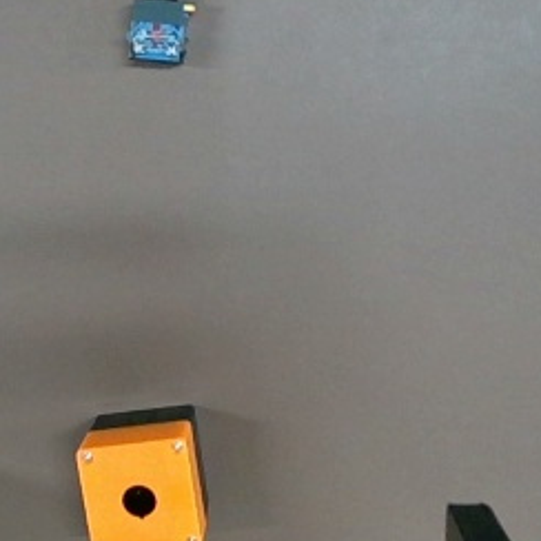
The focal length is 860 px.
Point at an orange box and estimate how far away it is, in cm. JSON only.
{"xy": [140, 462], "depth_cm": 55.0}
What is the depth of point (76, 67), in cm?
58.1
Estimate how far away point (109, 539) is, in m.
0.56
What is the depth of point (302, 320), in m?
0.60
